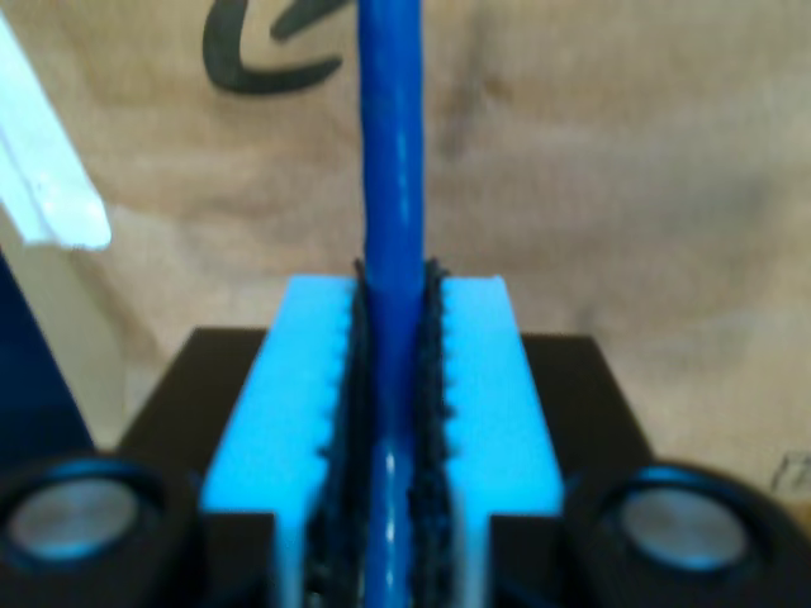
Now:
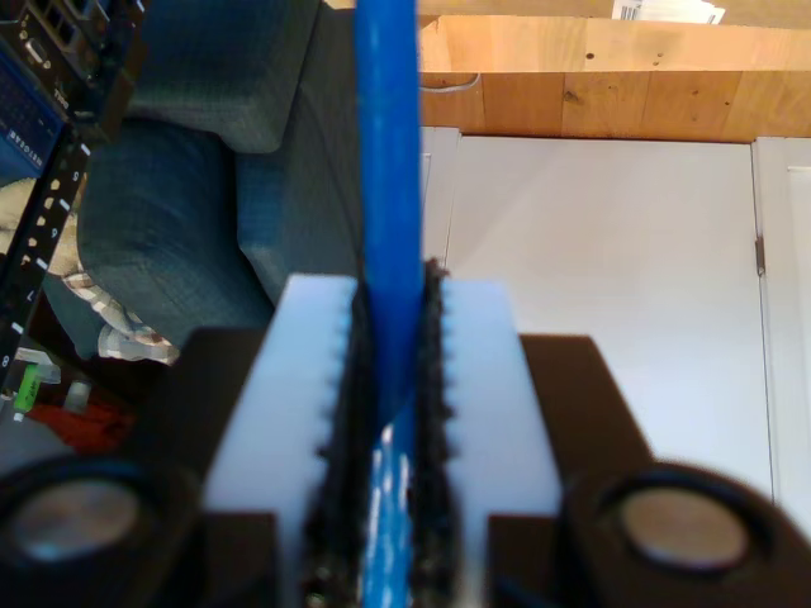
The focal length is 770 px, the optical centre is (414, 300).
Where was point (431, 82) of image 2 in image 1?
hidden
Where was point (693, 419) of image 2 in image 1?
out of view
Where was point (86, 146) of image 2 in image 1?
out of view
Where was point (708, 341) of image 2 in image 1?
out of view
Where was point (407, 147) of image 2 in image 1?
moved
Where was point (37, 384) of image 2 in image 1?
out of view
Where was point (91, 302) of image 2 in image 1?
out of view
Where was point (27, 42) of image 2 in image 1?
out of view
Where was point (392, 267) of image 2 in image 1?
moved
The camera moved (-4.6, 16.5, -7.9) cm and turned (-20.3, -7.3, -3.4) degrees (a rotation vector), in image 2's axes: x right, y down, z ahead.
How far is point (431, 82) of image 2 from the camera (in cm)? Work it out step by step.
Match in image 1: hidden, so can't triangulate
Estimated depth ≈ 194.7 cm
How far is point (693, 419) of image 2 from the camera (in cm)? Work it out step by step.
Match in image 1: out of view, so can't triangulate
Estimated depth ≈ 169.3 cm
